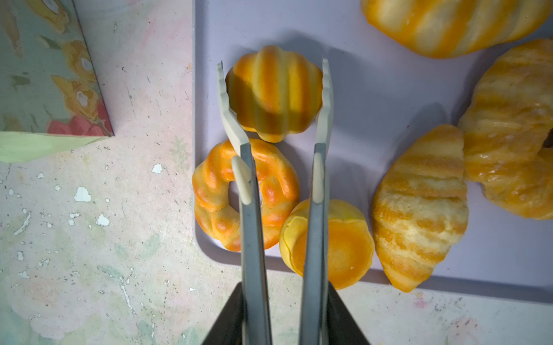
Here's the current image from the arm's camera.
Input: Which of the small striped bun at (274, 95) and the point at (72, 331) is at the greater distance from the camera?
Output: point at (72, 331)
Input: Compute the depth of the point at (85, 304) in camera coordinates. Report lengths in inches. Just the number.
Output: 9.8
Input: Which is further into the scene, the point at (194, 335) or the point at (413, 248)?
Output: point at (194, 335)
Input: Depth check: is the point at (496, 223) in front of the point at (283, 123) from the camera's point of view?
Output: no
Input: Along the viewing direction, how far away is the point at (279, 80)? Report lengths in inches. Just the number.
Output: 5.7
